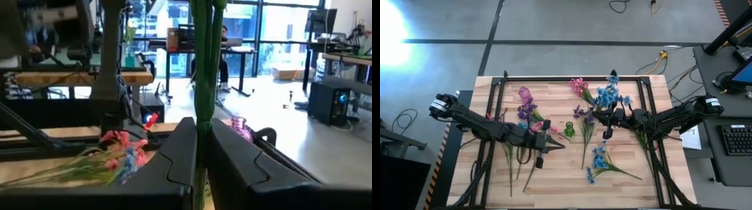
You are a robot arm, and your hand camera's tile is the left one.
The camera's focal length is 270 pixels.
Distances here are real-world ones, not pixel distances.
Between the spot at (107, 125) and the spot at (352, 124), the distance is 342.6 cm.
Along the camera's viewing axis, the stems located at (204, 31) are 7.9 cm out.
The depth of the spot at (352, 124) is 327.5 cm.
